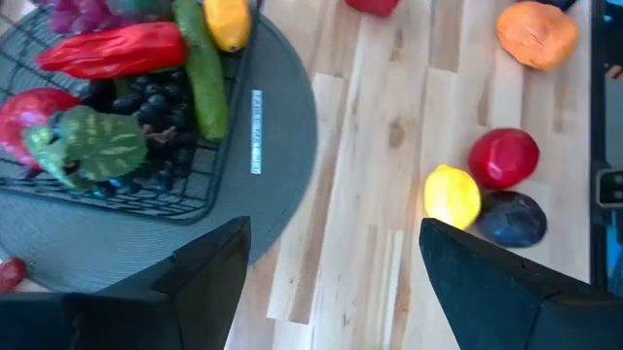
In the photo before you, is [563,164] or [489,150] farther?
[563,164]

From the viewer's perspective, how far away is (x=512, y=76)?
396 millimetres

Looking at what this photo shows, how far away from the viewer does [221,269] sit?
0.079 metres

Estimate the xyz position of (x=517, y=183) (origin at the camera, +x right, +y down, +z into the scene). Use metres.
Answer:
(0.211, 0.006, 0.324)

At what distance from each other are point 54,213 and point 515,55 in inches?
21.65

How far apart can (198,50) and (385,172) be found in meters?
0.236

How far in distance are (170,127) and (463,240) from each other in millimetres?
276

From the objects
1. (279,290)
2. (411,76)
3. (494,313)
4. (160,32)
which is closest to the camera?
(494,313)

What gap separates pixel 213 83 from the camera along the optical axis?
31.4 cm

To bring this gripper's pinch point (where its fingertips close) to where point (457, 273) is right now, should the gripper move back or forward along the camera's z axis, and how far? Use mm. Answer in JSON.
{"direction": "back", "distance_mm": 25}

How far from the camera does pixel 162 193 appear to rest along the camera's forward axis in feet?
1.066

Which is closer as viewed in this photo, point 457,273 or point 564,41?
point 457,273

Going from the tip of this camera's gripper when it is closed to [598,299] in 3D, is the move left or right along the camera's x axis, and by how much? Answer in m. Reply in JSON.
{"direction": "right", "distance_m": 0.041}

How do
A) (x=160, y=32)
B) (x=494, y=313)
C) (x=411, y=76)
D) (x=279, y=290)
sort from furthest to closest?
1. (x=411, y=76)
2. (x=279, y=290)
3. (x=160, y=32)
4. (x=494, y=313)

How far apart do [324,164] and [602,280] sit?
13.77 inches

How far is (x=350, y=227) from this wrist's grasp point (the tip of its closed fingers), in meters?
0.238

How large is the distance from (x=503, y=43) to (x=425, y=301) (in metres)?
0.330

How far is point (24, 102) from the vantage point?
243 mm

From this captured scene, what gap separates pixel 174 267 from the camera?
2.68 inches

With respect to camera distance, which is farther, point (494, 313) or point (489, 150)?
point (489, 150)

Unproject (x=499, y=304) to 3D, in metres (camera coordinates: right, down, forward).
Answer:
(0.041, 0.028, 0.069)

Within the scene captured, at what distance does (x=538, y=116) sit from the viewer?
39.0 centimetres

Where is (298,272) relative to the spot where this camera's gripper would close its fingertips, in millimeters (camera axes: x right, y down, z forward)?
(-26, 80, 220)

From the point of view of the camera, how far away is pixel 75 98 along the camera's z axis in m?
0.264

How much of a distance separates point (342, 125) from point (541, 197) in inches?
9.99

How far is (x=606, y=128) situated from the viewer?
0.397m

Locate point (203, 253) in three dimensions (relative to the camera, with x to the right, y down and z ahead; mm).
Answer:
(-26, 18, 76)
